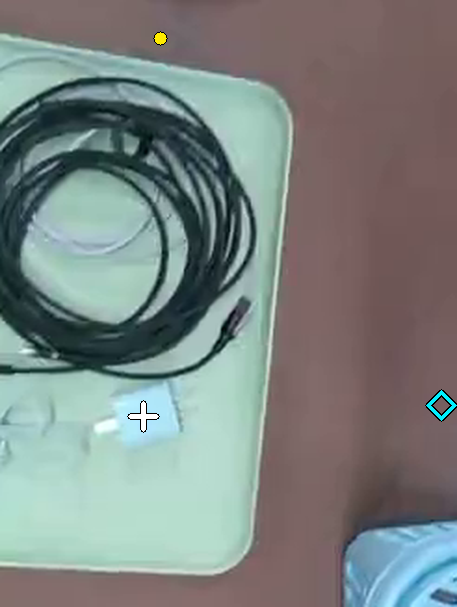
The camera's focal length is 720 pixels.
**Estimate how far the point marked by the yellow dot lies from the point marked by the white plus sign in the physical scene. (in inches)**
11.2 inches

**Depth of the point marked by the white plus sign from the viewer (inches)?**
21.5 inches

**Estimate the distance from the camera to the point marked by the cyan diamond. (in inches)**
22.5 inches

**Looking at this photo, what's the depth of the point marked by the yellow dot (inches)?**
22.5 inches

